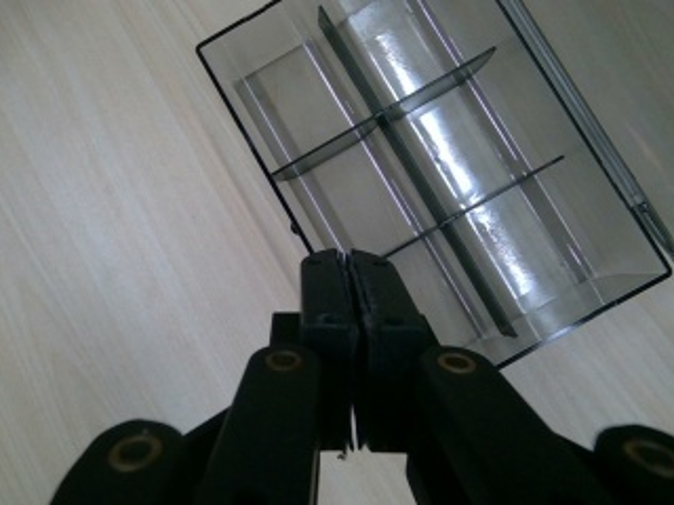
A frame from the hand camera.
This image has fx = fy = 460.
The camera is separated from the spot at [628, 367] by 23.7 cm.
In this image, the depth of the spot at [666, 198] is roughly 24.1 cm.
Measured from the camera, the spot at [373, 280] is 9.4 cm away.
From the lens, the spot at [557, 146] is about 24.0 cm away.
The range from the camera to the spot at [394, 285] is 9.2 cm.
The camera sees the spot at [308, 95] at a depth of 24.1 cm.
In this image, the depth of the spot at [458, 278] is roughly 23.7 cm.
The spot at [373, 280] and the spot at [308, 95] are 17.4 cm apart.
